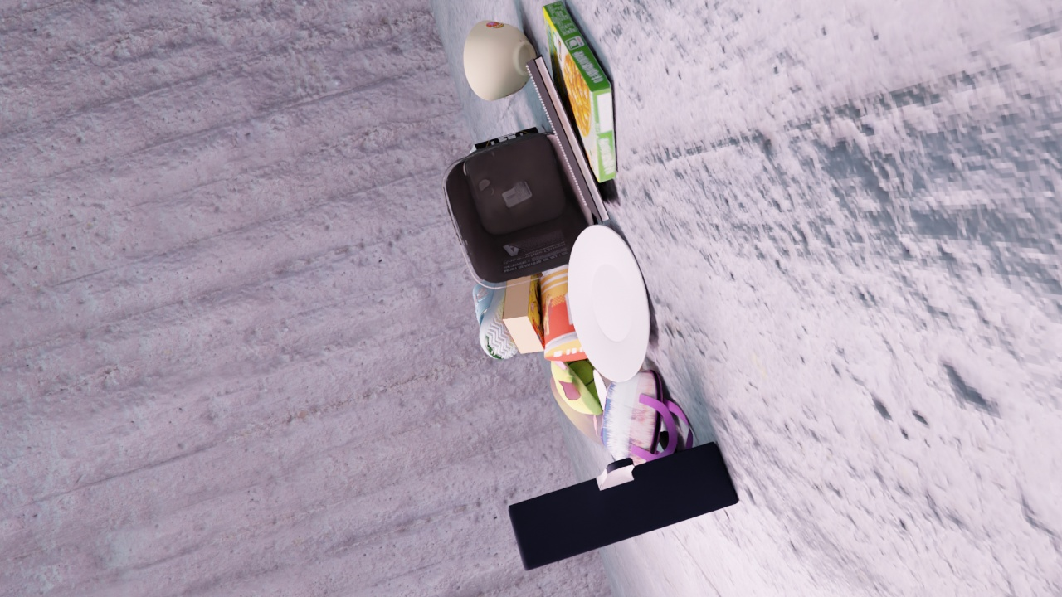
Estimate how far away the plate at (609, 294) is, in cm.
100.4
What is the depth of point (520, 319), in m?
1.170
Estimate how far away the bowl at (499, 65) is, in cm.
114.1
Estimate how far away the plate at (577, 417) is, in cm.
146.5
